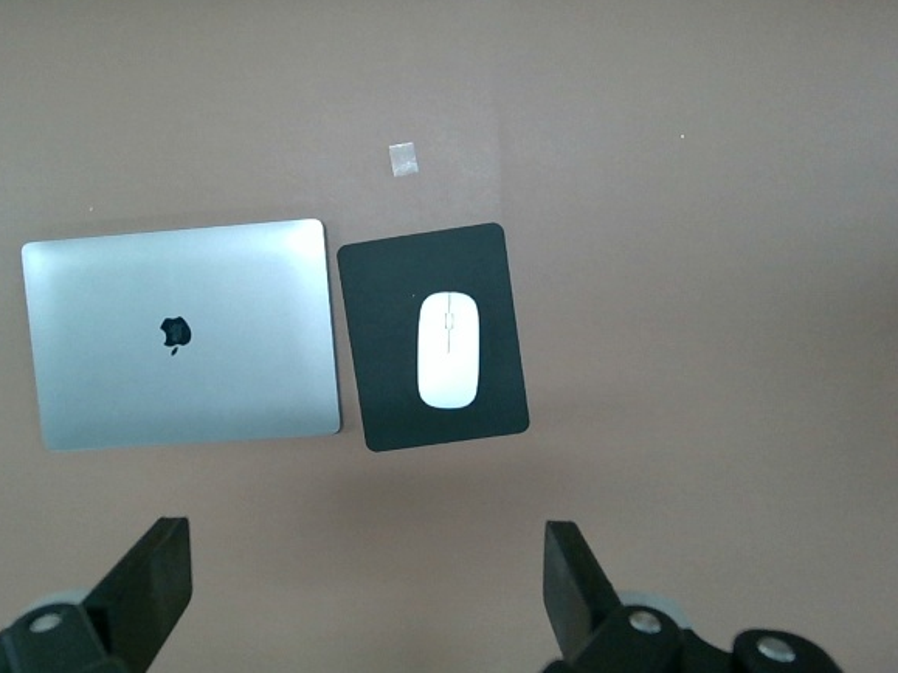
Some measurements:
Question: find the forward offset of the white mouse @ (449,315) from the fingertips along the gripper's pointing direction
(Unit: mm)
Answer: Close to 416 millimeters.

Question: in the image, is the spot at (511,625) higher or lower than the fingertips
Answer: In the image, the spot at (511,625) appears lower than the fingertips.

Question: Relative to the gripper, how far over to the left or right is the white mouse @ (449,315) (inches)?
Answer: For the white mouse @ (449,315): 2.0 inches right.

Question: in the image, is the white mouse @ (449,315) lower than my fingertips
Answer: No.

